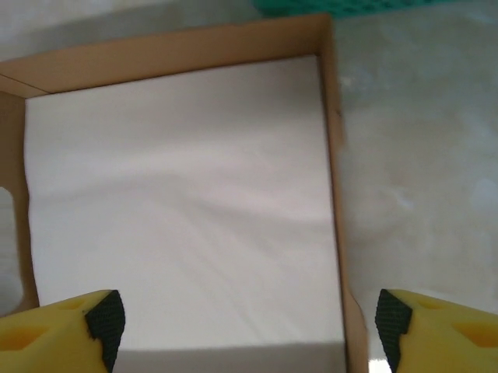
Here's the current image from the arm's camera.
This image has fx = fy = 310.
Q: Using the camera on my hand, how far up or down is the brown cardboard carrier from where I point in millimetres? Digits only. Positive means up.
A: +64
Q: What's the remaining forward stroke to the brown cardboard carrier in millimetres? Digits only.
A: 127
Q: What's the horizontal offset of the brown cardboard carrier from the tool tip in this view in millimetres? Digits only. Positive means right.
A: -67
